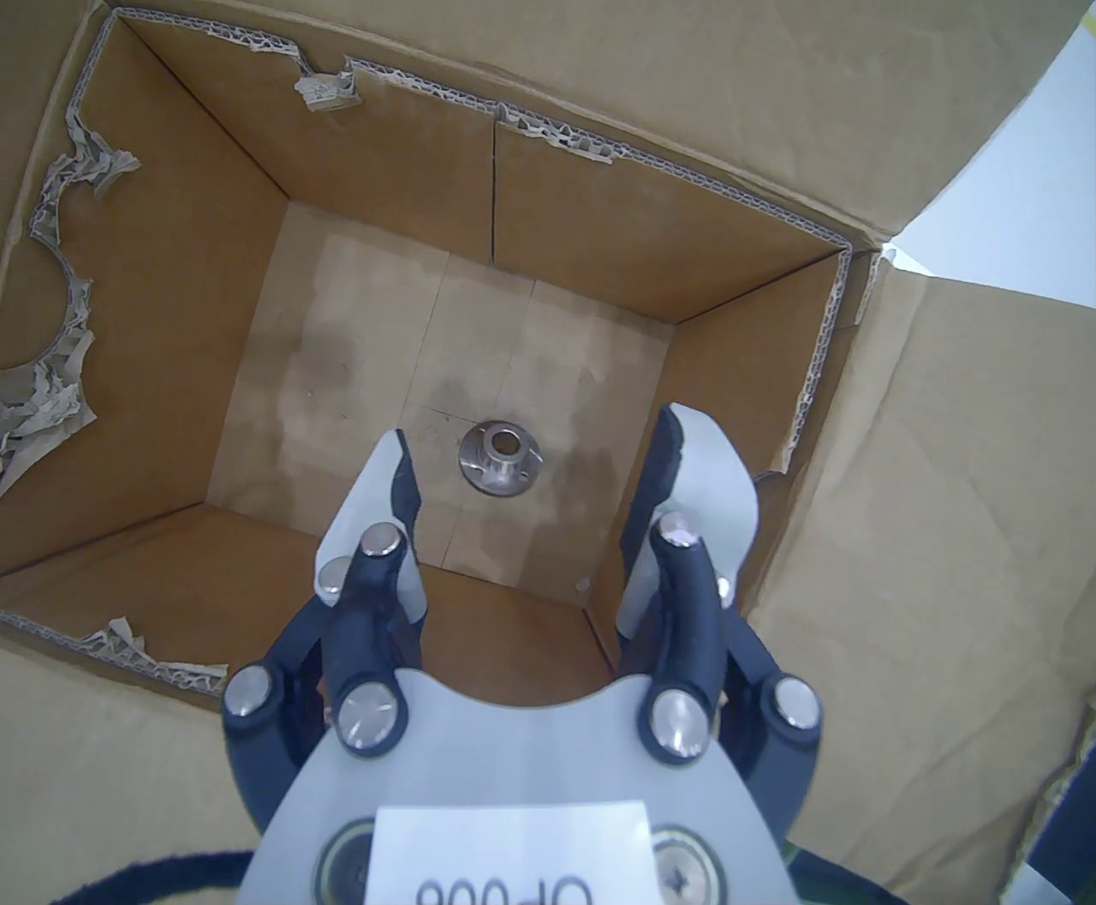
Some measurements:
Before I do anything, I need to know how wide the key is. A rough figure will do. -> Not in this picture.
Can you see a small round metal flange? Write 1 for yes and 0 for no. -> 1
